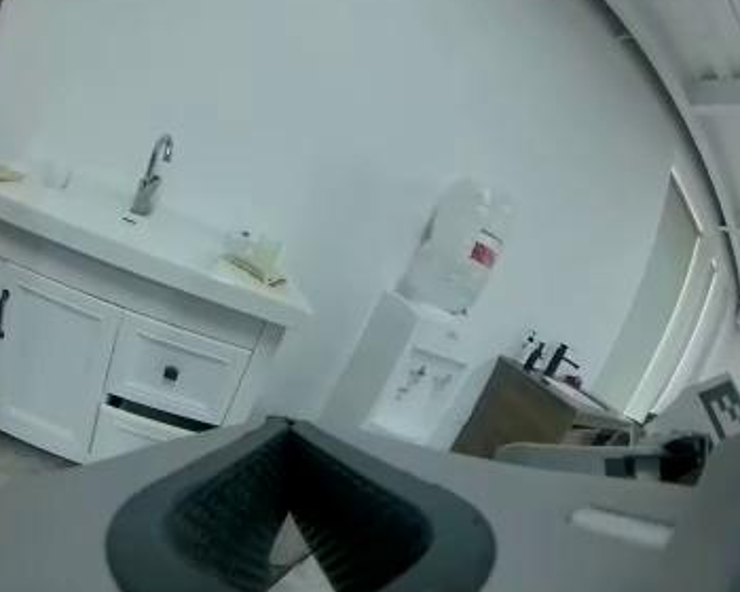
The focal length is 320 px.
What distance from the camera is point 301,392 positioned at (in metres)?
1.254

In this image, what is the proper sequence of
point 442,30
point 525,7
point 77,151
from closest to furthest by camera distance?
point 77,151 → point 442,30 → point 525,7

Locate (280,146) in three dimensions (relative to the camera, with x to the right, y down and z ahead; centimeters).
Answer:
(-28.0, -49.4, 94.9)

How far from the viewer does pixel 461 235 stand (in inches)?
42.31

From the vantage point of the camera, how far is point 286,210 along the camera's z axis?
102.0 cm

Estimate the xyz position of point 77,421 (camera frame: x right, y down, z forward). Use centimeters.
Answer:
(-67.6, 33.1, 53.8)

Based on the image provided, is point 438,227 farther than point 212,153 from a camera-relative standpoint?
Yes

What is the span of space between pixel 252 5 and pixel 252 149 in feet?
1.693

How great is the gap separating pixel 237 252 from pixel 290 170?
1.117ft

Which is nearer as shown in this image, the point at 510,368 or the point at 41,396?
the point at 41,396

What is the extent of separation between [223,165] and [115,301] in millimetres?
591

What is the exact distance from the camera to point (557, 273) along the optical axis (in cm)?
162.4

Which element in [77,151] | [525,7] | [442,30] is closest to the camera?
[77,151]

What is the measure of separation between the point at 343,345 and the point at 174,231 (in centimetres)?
75.8

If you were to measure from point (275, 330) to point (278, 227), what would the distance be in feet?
1.612

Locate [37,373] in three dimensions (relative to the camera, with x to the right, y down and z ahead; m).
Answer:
(-0.734, 0.203, 0.469)

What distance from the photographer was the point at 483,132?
1.236 m

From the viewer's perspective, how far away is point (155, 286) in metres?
0.528

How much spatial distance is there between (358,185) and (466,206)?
0.379 metres

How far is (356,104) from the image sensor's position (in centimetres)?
100.6

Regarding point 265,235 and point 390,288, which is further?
point 390,288

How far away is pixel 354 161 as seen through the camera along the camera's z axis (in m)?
1.061

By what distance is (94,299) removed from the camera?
1.595ft
